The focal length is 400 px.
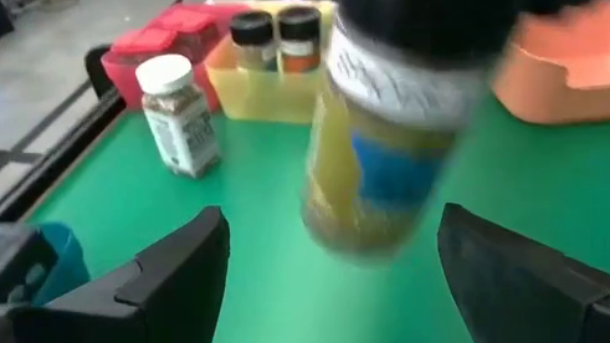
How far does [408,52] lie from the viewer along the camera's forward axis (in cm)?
9.3

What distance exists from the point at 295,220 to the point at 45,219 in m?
0.23

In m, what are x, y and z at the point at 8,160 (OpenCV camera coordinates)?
(-1.347, -0.048, 1.775)

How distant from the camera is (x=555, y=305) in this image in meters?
0.07

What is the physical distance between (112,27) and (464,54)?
128.57 inches

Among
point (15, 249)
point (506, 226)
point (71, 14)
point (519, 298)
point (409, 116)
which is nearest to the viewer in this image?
point (519, 298)

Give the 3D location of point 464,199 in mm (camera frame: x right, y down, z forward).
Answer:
(135, 24, 346)

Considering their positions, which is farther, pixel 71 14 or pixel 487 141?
pixel 71 14

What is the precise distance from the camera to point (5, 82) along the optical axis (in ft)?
7.64

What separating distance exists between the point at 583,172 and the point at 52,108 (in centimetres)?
236.5

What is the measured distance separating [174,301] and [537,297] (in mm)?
62

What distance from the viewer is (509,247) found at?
79 mm

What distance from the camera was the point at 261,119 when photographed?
1.471 ft

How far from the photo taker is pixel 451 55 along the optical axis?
3.63 inches

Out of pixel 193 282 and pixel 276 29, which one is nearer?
pixel 193 282

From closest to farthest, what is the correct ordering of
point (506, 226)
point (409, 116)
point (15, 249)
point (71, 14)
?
1. point (409, 116)
2. point (15, 249)
3. point (506, 226)
4. point (71, 14)

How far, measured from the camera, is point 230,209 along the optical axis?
1.169 ft

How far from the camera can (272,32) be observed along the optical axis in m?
0.41

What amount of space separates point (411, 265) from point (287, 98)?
0.21m

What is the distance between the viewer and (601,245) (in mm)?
303

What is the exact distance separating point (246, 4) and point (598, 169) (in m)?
0.45

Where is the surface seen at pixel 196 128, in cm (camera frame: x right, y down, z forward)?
(-9.8, -3.9, 36.0)
